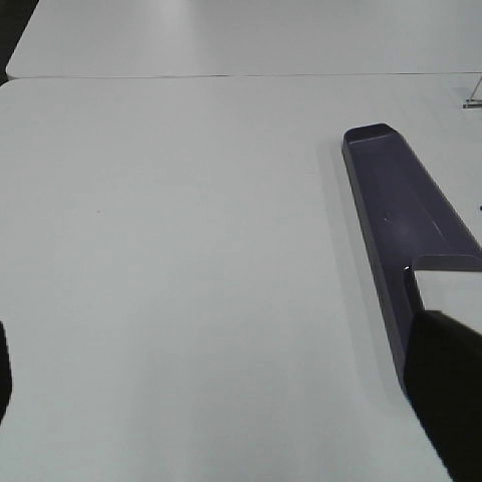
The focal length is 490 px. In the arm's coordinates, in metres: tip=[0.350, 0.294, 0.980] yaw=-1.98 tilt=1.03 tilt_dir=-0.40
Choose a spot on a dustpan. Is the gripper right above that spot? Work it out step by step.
Dustpan: at (404, 216)
Going straight down, the gripper lands: below the picture
Error right in the picture ~ 0.199 m
Error up in the picture ~ 0.255 m
Picture right, in the arm's axes = (cos(yaw), sin(yaw)) = (cos(-1.98), sin(-1.98)) = (-0.398, -0.917)
Picture up, in the arm's axes = (-sin(yaw), cos(yaw)) = (0.917, -0.398)
Move = error right * picture right + error up * picture up = 0.199 * (-0.398, -0.917) + 0.255 * (0.917, -0.398) = (0.155, -0.284) m
New position = tip + move = (0.350, 0.294) + (0.155, -0.284) = (0.505, 0.010) m
Distance to move = sqrt(0.155**2 + (-0.284)**2) = 0.324 m
Lined up (within 0.02 m)? 0.324 >= 0.02, so no
